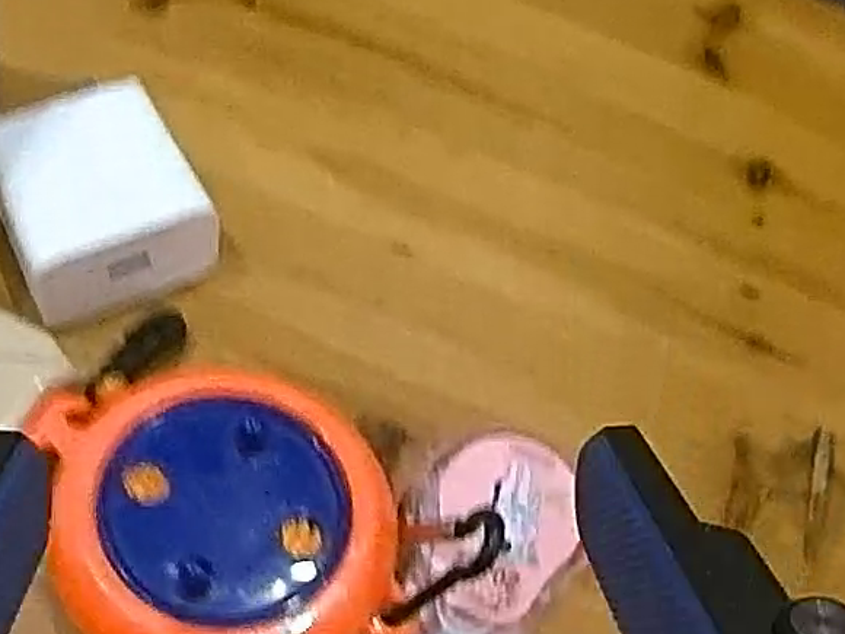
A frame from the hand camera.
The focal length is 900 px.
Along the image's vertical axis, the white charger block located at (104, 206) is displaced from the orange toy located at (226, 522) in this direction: up.
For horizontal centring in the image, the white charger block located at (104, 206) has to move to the right.
